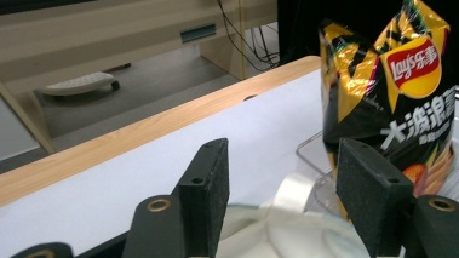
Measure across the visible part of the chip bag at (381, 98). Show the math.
Real span ≈ 10.6 cm
Edge pixels: (323, 100), (453, 96)
Apparent span = √((453 - 323)² + (100 - 96)²) = 130 px
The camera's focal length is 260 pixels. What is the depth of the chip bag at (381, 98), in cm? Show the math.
Depth = focal length · real span / apparent span = 260 · 10.6 / 130 = 21.2 cm
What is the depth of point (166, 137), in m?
0.400
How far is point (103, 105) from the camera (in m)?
1.578
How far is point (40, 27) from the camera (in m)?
1.028
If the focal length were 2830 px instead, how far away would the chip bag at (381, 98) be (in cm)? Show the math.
Depth = focal length · real span / apparent span = 2830 · 10.6 / 130 = 230.8 cm
